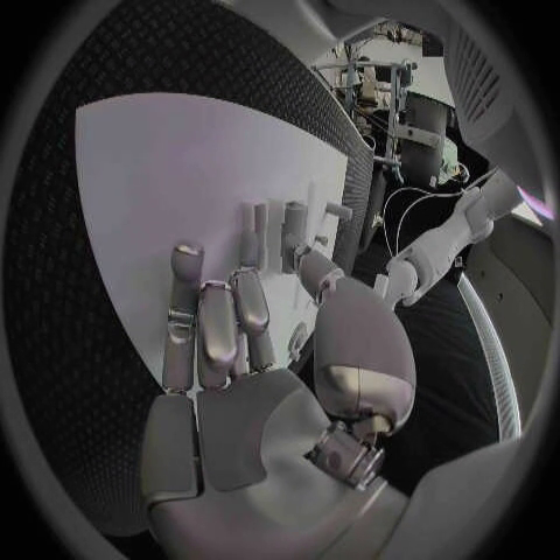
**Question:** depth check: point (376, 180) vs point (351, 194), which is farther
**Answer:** point (376, 180)

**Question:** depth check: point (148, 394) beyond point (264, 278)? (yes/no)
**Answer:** No.

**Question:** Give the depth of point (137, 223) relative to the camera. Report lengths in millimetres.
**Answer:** 69

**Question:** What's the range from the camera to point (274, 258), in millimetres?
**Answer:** 184

